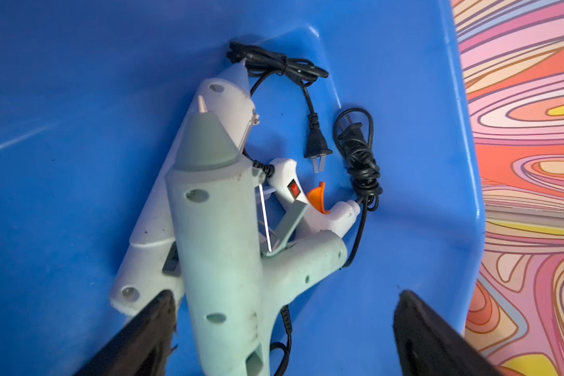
If this photo were mirrored by mistake, on which side of the large white glue gun seen at (151,227) would the small orange-trigger glue gun seen at (289,186) appear, right or left? left
Numbering the items starting from the image's left edge, which gets number 1, the large white glue gun seen at (151,227) or the small orange-trigger glue gun seen at (289,186)? the large white glue gun
Flicking between left and right images of a stereo camera here, which would appear to jump more: the large white glue gun seen at (151,227) or the small orange-trigger glue gun seen at (289,186)? the large white glue gun
If pixel rows were numbered from the bottom of the photo upward, which of the small orange-trigger glue gun seen at (289,186) or the large mint glue gun seen at (220,251) would sit on a higher-numbered row? the small orange-trigger glue gun
If the small orange-trigger glue gun seen at (289,186) were picked up and set down right beside the large mint glue gun seen at (220,251), would it have moved mostly away from the camera or toward the camera? toward the camera
